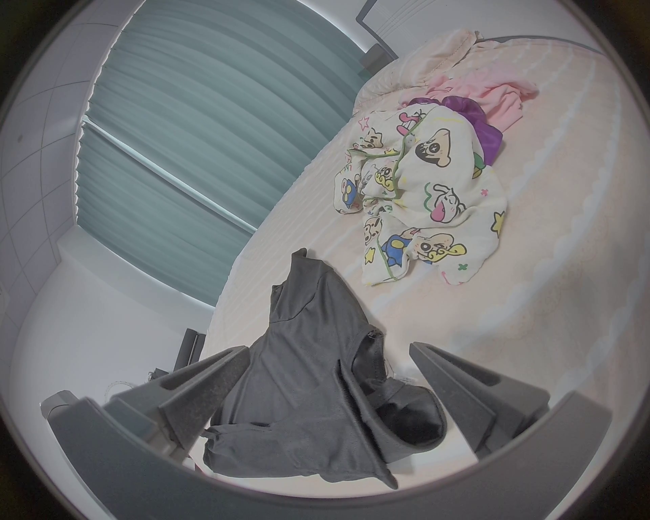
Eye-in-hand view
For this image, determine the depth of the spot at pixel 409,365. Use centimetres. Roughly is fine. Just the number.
13
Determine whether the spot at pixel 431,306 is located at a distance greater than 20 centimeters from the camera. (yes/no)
No
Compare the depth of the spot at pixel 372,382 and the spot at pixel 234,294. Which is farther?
spot at pixel 234,294
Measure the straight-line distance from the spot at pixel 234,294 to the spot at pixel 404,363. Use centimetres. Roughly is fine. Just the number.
87
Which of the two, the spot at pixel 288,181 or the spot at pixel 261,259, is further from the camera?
spot at pixel 288,181
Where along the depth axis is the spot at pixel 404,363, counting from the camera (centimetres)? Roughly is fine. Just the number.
14
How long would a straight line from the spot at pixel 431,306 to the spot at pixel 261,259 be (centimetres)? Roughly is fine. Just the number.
68
